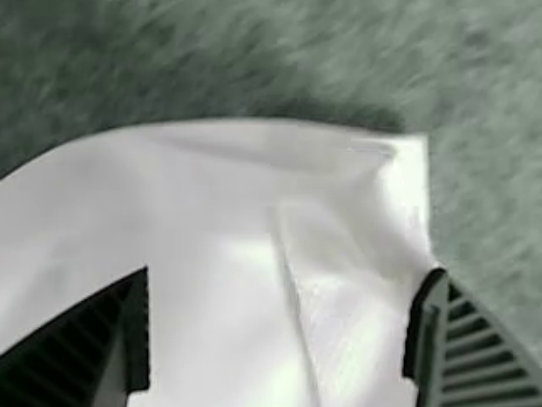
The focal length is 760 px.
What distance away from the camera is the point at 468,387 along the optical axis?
0.334 ft

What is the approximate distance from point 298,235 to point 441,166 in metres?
0.036

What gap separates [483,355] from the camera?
10.9cm

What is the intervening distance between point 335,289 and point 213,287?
0.025m

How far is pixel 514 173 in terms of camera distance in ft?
0.561

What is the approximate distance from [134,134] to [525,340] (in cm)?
9.3

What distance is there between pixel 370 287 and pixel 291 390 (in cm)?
2.6

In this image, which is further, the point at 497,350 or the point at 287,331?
the point at 287,331

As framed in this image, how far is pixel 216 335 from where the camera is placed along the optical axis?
152 mm

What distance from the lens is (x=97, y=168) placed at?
0.487 ft

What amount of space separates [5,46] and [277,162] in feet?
0.197

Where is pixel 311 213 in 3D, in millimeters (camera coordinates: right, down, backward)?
(8, 2, -155)

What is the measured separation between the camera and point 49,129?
0.491 ft

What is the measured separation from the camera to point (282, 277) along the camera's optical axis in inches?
6.08

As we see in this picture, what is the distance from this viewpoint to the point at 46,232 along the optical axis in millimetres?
145

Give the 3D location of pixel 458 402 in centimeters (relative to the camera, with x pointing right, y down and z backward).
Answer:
(2.3, 2.5, -9.9)

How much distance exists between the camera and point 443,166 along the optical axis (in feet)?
0.549

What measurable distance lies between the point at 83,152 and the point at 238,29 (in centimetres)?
4.2

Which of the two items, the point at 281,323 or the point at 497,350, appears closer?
the point at 497,350

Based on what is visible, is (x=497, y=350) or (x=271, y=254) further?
(x=271, y=254)

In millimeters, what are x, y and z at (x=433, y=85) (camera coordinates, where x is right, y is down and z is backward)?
(35, -26, -169)
